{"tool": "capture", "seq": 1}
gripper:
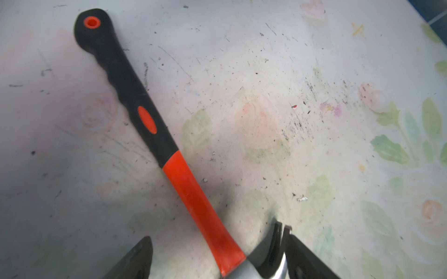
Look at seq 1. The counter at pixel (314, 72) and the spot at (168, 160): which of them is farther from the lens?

the counter at pixel (314, 72)

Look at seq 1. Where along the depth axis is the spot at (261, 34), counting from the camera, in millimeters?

178 mm

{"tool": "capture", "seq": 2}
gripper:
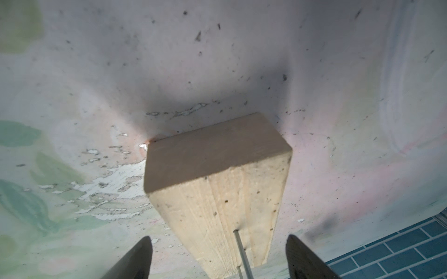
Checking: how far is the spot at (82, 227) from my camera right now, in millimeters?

147 mm

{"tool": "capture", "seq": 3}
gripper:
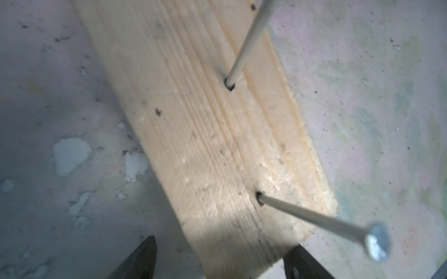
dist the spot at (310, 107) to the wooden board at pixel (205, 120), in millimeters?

104 mm

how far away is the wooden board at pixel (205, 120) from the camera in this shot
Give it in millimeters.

77 mm

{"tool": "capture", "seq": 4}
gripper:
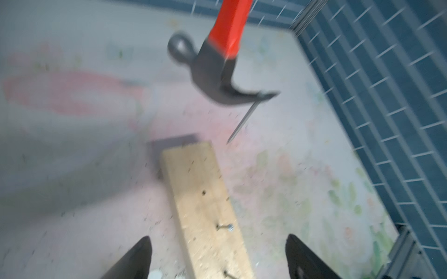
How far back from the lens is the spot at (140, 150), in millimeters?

240 mm

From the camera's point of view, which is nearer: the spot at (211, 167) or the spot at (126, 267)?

the spot at (126, 267)

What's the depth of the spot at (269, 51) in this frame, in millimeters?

466 mm

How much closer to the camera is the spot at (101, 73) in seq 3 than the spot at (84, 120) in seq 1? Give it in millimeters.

39 mm

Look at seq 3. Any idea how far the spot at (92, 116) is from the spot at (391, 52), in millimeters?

272 mm

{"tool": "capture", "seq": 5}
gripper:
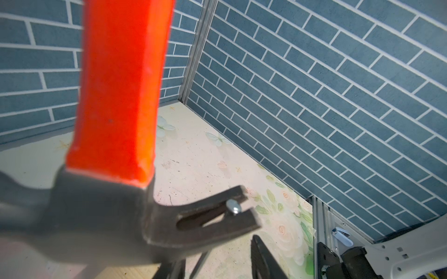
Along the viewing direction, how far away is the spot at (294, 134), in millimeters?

601 mm

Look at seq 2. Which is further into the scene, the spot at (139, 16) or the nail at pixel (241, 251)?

the nail at pixel (241, 251)

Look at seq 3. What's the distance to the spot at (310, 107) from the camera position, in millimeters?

133 mm

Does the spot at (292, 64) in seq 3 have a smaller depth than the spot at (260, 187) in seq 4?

yes

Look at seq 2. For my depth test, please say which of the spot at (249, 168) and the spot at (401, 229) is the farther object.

the spot at (401, 229)

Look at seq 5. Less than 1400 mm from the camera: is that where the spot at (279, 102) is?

yes

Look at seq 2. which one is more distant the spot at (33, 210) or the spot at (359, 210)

the spot at (359, 210)

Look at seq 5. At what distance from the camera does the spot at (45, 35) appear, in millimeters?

287 mm

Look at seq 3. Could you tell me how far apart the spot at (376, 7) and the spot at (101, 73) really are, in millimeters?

252 mm

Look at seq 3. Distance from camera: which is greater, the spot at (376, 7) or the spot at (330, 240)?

the spot at (376, 7)

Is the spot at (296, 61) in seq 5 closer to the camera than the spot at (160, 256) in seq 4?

no

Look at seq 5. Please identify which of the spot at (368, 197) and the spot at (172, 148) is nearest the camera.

the spot at (172, 148)

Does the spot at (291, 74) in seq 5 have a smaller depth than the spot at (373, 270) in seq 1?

no

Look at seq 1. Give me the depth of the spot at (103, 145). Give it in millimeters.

133 mm

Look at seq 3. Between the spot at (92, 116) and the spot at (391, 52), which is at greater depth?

the spot at (391, 52)

